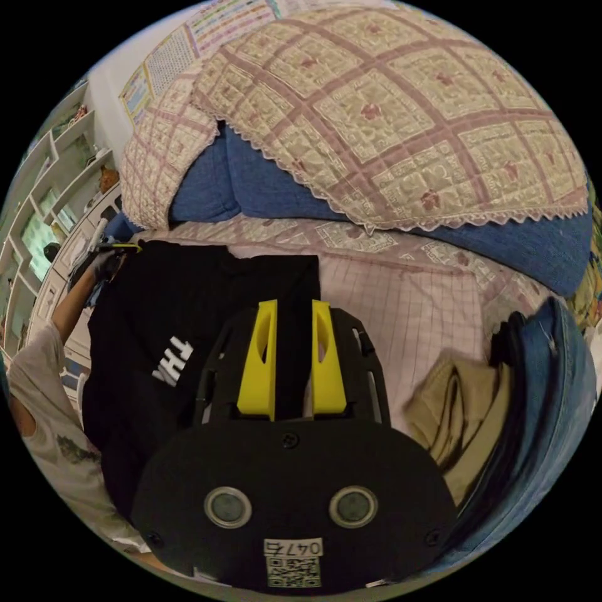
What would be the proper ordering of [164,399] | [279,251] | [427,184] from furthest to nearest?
1. [279,251]
2. [164,399]
3. [427,184]

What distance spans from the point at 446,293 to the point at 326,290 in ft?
0.70

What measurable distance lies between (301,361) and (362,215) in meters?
0.28

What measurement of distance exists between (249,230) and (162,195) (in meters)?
0.44

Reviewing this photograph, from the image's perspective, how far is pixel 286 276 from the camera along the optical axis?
1.019 ft

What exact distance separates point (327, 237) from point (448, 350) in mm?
324

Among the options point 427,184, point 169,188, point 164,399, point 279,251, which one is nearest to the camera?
point 427,184

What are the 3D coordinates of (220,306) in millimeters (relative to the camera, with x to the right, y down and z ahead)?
(-154, 3, 315)

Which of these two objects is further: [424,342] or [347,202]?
[347,202]

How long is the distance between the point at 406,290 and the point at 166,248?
29.76 inches

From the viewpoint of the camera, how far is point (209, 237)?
0.50m

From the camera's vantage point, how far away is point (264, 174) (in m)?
0.32

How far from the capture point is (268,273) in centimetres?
32.0

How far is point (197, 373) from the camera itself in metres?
0.25

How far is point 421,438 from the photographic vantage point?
15.4cm

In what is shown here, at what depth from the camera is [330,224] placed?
404mm

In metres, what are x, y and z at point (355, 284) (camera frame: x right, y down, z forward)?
(0.094, -0.036, 0.296)

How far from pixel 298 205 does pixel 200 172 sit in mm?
374

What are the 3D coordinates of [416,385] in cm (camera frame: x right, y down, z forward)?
(15.5, 10.8, 19.5)

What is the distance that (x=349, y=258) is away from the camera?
0.33 meters

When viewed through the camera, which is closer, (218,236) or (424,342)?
(424,342)

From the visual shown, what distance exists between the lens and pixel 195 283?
37.2cm
